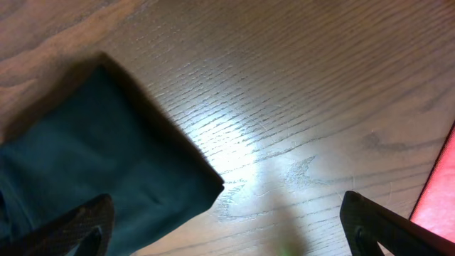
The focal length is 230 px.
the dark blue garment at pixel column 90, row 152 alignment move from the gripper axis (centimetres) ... left: 12.6 / down: 3.9
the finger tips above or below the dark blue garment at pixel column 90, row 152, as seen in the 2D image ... below
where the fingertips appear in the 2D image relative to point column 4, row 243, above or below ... above
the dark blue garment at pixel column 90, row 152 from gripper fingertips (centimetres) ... 17.3
